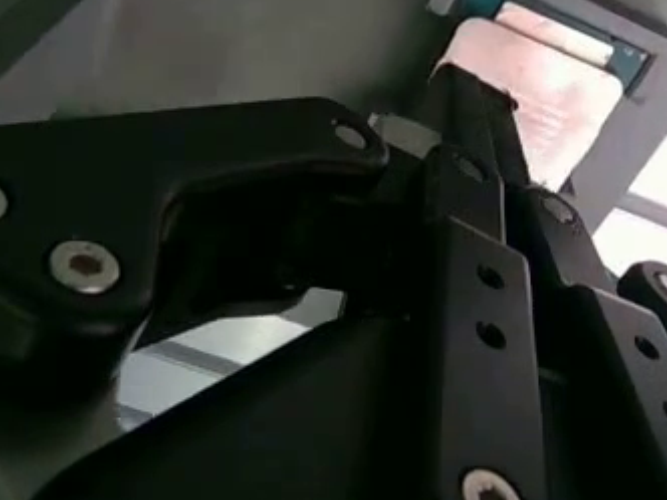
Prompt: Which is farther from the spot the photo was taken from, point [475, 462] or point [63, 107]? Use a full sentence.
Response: Between point [63, 107] and point [475, 462], the one that lies farther from the camera is point [63, 107].

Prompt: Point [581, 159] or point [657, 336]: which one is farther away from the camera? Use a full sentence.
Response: Between point [581, 159] and point [657, 336], the greater distance from the camera belongs to point [581, 159].

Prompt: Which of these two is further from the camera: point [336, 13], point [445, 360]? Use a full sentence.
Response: Looking at point [336, 13] and point [445, 360], the one further back is point [336, 13].

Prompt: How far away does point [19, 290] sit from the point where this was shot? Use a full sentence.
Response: The scene depth at point [19, 290] is 69 millimeters.

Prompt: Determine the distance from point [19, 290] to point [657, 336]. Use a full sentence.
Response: Measured point to point, point [19, 290] and point [657, 336] are 72 millimeters apart.

